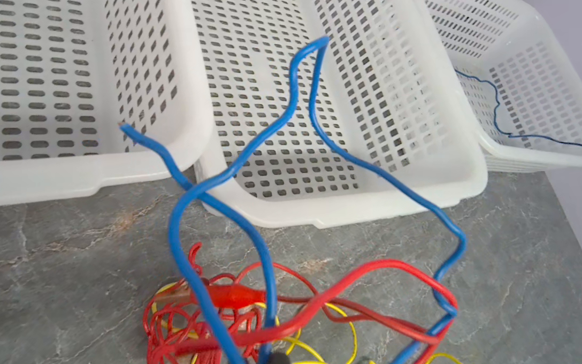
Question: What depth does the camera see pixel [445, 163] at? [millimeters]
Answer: About 345 millimeters.

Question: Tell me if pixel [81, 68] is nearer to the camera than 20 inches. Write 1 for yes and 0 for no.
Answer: 1

